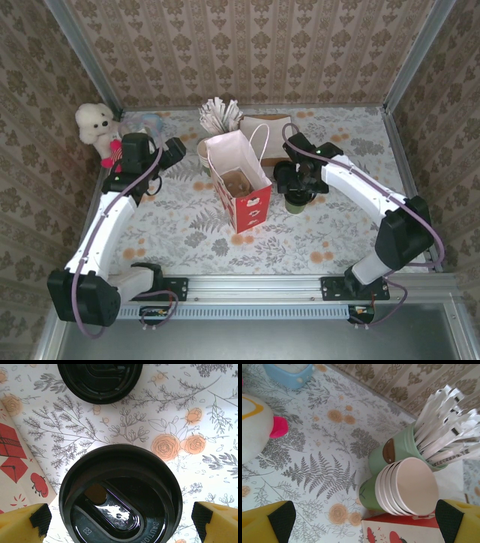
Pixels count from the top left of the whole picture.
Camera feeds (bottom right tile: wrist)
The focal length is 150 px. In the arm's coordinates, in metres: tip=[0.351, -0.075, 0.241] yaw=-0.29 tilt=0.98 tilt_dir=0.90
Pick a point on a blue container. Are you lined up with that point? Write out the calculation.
Blue container: at (288, 373)
Spot straight below the gripper: (308, 515)
Gap right in the image ≈ -0.088 m
Gap up in the image ≈ 0.277 m
Image right, in the arm's axes = (cos(yaw), sin(yaw)) = (cos(-0.29), sin(-0.29)) = (0.958, -0.286)
Image up, in the arm's axes = (-sin(yaw), cos(yaw)) = (0.286, 0.958)
Move = gap right × image right + gap up × image up = -0.088 × (0.958, -0.286) + 0.277 × (0.286, 0.958) = (-0.005, 0.291) m
Goal = tip + move = (0.351, -0.075) + (-0.005, 0.291) = (0.346, 0.216) m
Distance to move = √((-0.005)² + 0.291²) = 0.291 m
Lined up (within 0.02 m)? 0.291 ≥ 0.02, so no
